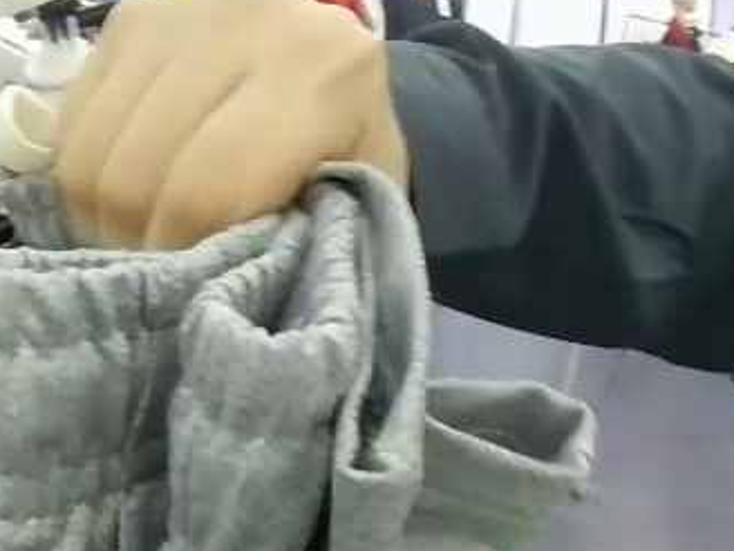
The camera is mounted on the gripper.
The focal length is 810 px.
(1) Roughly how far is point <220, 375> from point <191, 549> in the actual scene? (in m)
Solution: 0.023
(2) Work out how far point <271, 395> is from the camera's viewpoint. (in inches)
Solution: 3.6
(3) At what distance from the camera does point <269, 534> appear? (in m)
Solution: 0.093
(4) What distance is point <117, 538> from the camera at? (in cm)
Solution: 10.2
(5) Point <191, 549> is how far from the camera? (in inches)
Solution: 3.8
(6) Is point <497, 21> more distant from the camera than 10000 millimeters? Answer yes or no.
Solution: No.
